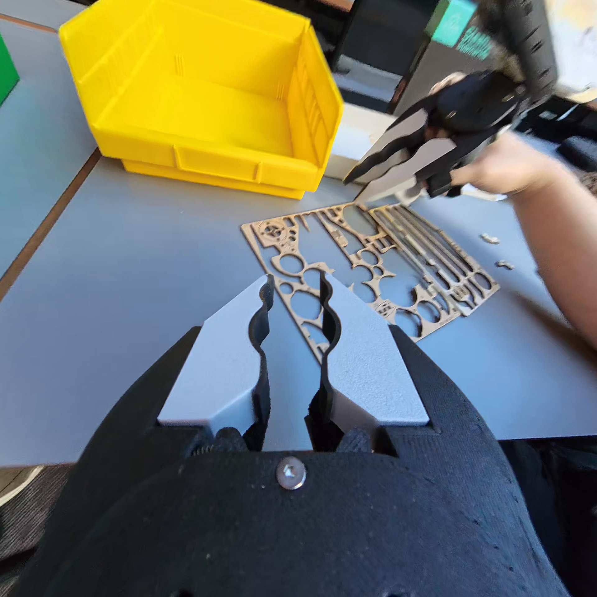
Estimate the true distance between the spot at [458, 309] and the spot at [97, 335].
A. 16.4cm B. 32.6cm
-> B. 32.6cm
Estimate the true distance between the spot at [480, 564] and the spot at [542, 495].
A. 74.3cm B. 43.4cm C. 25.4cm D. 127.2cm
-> B. 43.4cm
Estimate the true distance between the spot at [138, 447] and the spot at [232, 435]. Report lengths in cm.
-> 2.2cm.
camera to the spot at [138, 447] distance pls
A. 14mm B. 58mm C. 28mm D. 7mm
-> B. 58mm
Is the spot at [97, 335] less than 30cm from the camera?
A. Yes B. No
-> A. Yes
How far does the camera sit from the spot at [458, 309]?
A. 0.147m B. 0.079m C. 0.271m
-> C. 0.271m
